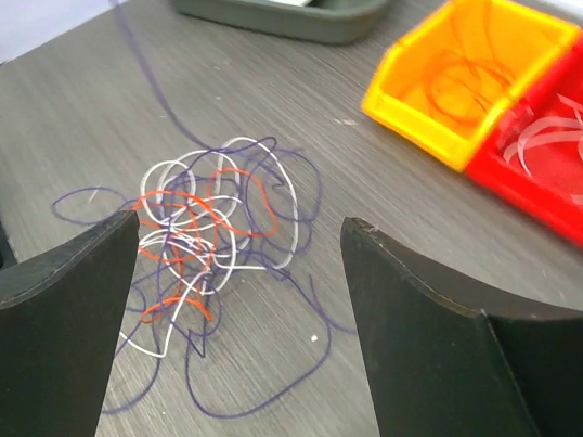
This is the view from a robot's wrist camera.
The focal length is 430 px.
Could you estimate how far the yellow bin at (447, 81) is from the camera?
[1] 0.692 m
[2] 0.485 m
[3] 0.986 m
[2]
